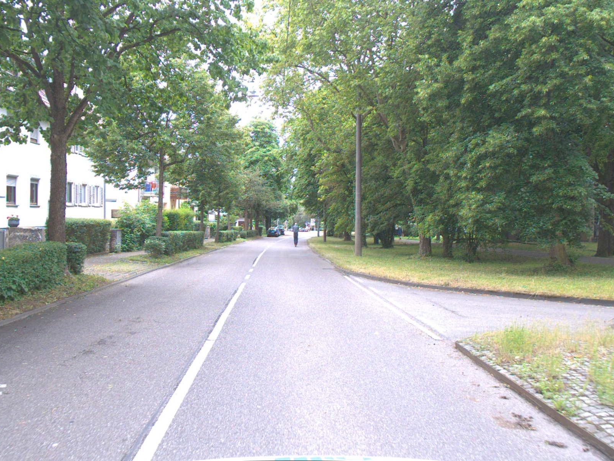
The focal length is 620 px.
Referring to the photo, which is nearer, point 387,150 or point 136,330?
point 136,330

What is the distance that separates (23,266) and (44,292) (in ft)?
5.00

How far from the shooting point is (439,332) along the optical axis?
30.7 feet

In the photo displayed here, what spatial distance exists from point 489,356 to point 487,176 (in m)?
12.3

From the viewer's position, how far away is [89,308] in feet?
38.1

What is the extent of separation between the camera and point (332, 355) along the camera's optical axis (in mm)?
7559

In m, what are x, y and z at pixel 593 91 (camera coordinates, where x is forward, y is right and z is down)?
(16.64, 7.62, -3.52)

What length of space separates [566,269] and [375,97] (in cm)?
1257

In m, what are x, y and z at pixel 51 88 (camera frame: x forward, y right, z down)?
(14.30, -5.96, -3.16)

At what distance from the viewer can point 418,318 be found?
1089 cm

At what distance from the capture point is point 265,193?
78440 millimetres

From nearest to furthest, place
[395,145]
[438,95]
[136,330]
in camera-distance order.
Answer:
[136,330], [438,95], [395,145]

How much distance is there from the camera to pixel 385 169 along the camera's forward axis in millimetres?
33952

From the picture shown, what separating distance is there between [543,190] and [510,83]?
10.7 ft

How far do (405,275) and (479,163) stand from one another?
13.7 feet

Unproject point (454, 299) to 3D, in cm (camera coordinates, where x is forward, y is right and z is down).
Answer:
(1424, 337, 149)

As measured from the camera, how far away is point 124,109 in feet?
53.4

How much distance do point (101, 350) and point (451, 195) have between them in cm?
1691

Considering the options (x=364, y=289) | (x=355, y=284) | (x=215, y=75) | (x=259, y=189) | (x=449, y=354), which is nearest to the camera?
(x=449, y=354)

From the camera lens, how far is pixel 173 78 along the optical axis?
16.2 meters

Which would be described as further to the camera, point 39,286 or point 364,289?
point 364,289

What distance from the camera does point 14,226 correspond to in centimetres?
2300

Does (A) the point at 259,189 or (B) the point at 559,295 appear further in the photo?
(A) the point at 259,189
